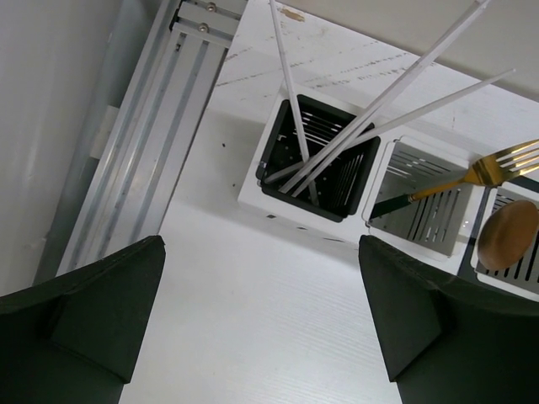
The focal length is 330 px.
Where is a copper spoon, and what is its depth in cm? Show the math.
Pixel: (507, 236)
Edges: (489, 270), (525, 199)
Apparent size = √((525 - 489)² + (270 - 199)²) = 80 px
Real size ≈ 4.9 cm
Depth = focal length × real size / apparent size = 330 × 4.9 / 80 = 20.2 cm
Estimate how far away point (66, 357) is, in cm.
8.1
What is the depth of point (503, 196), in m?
0.288
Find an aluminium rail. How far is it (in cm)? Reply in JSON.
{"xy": [144, 143], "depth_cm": 40.2}
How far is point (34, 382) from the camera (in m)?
0.072
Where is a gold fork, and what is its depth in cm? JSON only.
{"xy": [505, 164], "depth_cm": 25.6}
